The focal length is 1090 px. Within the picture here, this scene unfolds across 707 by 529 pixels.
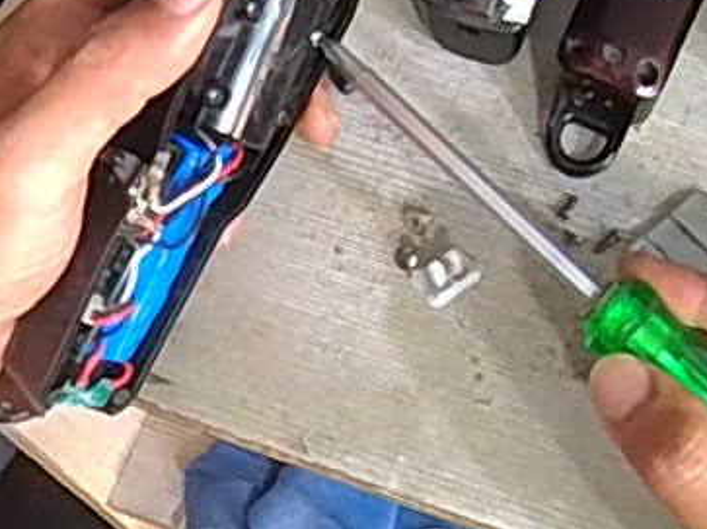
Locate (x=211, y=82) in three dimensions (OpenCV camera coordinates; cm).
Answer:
(-3.5, -4.5, 27.7)

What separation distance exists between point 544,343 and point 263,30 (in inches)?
4.97

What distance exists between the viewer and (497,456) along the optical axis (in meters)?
0.318

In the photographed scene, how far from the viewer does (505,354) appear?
0.331 metres

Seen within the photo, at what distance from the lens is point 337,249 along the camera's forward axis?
0.349m

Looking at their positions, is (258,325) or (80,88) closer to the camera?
(80,88)

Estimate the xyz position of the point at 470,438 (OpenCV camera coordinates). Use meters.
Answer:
(0.035, 0.052, 0.321)

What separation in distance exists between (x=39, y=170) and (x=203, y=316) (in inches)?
3.58

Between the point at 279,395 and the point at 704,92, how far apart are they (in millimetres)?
176

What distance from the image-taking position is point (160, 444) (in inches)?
23.90

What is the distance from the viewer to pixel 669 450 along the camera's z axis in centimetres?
24.9

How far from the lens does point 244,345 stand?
0.337 meters

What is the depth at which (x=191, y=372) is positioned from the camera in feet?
1.098

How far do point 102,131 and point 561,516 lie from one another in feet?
0.540

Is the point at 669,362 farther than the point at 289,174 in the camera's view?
No

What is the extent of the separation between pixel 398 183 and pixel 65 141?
125 millimetres

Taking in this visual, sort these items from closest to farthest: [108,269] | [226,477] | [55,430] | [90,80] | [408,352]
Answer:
[90,80], [108,269], [408,352], [55,430], [226,477]

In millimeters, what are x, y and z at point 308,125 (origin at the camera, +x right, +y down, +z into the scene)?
(-12, -39, 309)

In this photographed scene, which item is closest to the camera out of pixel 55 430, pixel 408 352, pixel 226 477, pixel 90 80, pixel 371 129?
pixel 90 80

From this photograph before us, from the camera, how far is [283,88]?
29.7 cm

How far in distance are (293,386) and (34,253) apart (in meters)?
0.091

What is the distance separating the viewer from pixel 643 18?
336 millimetres
